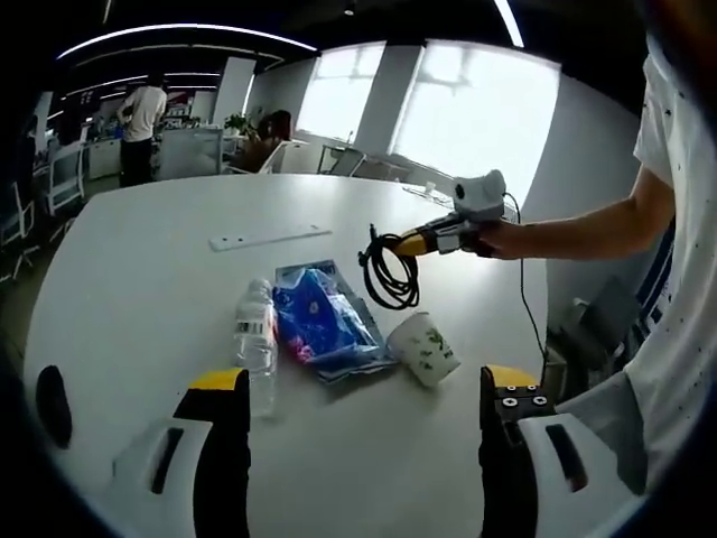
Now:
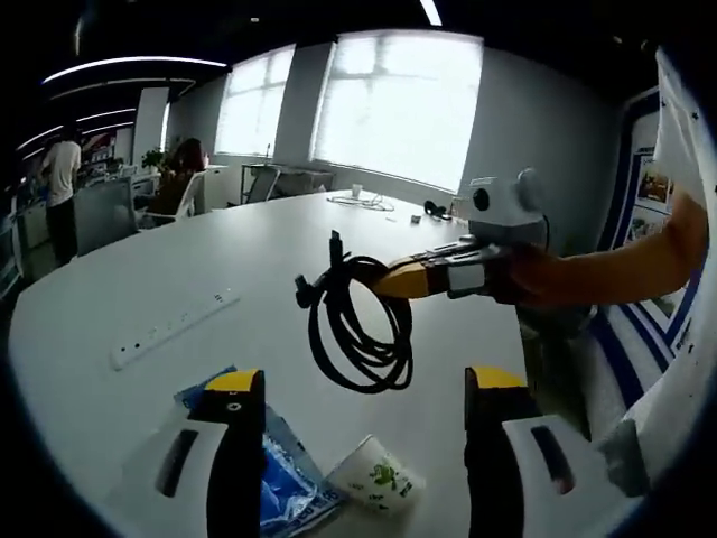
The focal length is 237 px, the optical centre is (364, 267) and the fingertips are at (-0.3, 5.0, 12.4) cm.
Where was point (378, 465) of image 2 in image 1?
[431, 329]
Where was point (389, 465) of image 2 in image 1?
[438, 333]
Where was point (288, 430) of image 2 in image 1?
[364, 306]
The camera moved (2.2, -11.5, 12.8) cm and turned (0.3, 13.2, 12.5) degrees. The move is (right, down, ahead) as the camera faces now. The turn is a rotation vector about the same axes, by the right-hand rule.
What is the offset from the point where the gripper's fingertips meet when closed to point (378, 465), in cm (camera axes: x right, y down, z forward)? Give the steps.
In image 1: (431, 329)
Lens distortion: too large to triangulate
Depth ≈ 15.6 cm
Right of the camera ≈ 1.2 cm
Down from the camera ≈ 17.8 cm
From the fingertips = (right, down, depth) - fingertips = (1.2, 17.8, 15.6) - (-0.3, 5.0, 12.4) = (1.5, 12.8, 3.2) cm
Between the fingers? no
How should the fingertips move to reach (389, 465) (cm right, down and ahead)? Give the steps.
In image 1: (438, 333)
Lens distortion: too large to triangulate
Depth ≈ 16.0 cm
Right of the camera ≈ 2.2 cm
Down from the camera ≈ 18.3 cm
From the fingertips = (right, down, depth) - fingertips = (2.2, 18.3, 16.0) - (-0.3, 5.0, 12.4) = (2.5, 13.3, 3.6) cm
Between the fingers? no
